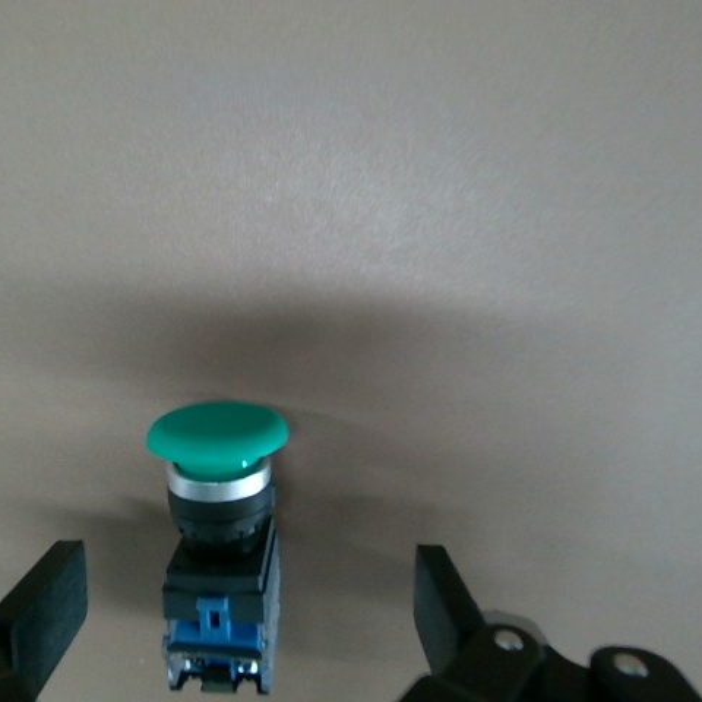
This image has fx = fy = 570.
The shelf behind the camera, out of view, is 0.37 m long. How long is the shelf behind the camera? The shelf behind the camera is 0.37 m long.
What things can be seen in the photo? Green push button, black gripper fingers, plain greyish surface
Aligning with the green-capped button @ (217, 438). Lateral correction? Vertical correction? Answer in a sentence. The alignment correction needed for the green-capped button @ (217, 438) in the gripper frame is 1 cm left and 4 cm up.
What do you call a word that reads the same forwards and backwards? A palindrome
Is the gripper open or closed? Open
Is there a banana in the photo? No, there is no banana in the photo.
